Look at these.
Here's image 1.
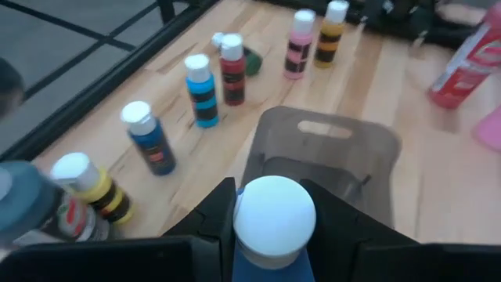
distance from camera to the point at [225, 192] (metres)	0.09
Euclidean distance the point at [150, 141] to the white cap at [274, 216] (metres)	0.21
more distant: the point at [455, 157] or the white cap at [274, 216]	point at [455, 157]
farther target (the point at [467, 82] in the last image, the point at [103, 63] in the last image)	point at [103, 63] in the last image
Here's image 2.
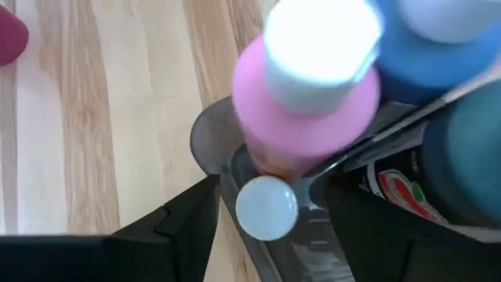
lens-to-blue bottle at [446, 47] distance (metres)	0.07
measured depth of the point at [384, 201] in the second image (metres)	0.08
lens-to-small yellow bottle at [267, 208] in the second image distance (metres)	0.11
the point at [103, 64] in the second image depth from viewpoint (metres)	0.25
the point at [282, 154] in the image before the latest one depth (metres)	0.31
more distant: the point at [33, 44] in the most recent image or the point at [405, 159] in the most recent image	point at [33, 44] in the most recent image
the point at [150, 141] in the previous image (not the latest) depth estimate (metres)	0.25
